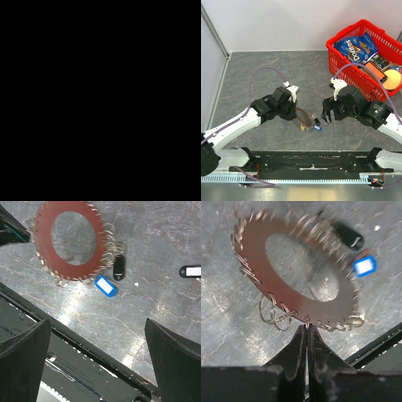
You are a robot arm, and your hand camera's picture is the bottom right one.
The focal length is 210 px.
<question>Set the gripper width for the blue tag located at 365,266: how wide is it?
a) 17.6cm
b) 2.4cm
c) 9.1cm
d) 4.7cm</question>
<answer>b)</answer>
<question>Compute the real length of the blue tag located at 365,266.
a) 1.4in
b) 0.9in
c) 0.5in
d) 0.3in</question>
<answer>a)</answer>
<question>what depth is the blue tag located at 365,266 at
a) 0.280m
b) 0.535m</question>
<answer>a)</answer>
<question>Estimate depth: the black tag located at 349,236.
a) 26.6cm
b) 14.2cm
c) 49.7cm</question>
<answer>a)</answer>
